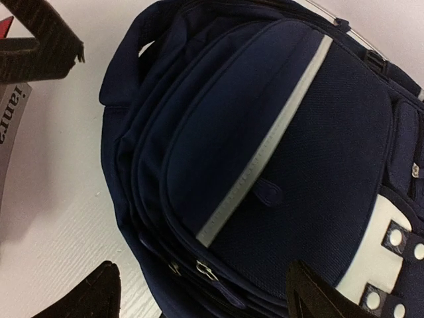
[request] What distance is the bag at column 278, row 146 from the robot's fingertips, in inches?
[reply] 3.6
